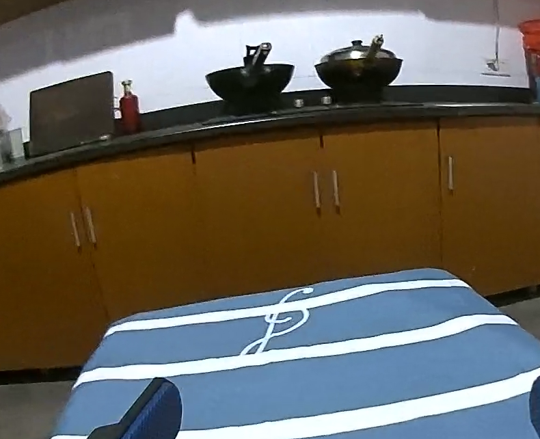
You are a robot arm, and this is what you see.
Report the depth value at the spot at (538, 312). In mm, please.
1322 millimeters
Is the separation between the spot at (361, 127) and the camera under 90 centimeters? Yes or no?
no
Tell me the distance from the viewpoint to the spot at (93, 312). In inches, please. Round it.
51 inches
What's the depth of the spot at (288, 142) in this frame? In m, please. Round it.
1.23 meters
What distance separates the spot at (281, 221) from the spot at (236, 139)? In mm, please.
281 millimeters
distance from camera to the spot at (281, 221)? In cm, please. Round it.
128 centimeters
